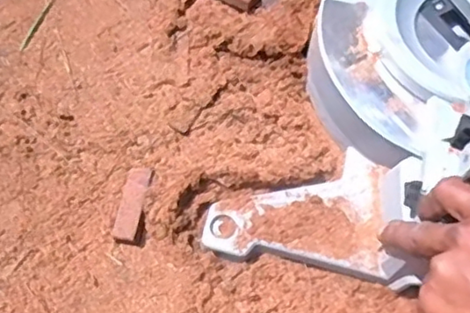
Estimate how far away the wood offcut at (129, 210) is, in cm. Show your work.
Opposite edges: (141, 167), (122, 242)
Real size ≈ 6.7 cm
Size in the image = sqrt((141 - 122)^2 + (242 - 167)^2) = 77 px
Focal length ≈ 590 px
Distance from the camera = focal length * real size / size in the image = 590 * 6.7 / 77 = 51.3 cm
